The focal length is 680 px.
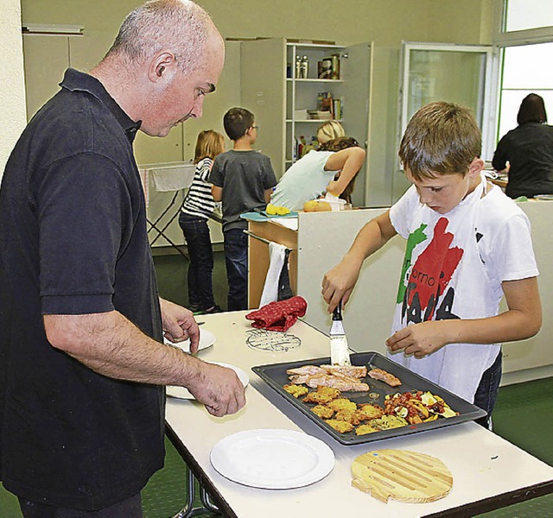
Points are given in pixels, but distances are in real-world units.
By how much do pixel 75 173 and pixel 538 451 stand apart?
2456mm

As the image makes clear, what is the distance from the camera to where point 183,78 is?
1.09m

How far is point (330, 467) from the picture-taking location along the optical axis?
1200 millimetres

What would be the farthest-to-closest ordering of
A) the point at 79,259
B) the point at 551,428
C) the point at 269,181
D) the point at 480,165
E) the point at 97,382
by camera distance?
the point at 269,181, the point at 551,428, the point at 480,165, the point at 97,382, the point at 79,259

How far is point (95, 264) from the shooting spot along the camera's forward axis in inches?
36.7

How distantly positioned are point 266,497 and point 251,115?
125 inches

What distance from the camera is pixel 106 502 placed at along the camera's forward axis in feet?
3.69

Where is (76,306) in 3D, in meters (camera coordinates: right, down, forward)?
(-0.27, 0.07, 0.93)

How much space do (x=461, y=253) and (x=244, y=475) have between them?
780 millimetres

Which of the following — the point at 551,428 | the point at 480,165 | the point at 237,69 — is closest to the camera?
the point at 480,165

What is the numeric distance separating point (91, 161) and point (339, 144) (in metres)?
3.20

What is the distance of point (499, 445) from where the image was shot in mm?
1330

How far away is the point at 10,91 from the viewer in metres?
2.08

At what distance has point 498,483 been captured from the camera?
1192 millimetres

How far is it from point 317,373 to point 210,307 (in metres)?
3.08

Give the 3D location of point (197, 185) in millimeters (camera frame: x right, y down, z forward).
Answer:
(-513, -479, 4441)

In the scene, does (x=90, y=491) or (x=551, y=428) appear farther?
(x=551, y=428)

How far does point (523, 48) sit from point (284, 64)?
247cm

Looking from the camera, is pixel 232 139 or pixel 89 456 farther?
pixel 232 139

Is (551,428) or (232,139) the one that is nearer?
(551,428)

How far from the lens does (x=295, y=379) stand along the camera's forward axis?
5.18ft

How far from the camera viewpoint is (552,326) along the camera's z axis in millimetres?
3492

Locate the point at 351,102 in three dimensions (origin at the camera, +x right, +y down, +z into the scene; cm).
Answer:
(73, -152, 666)
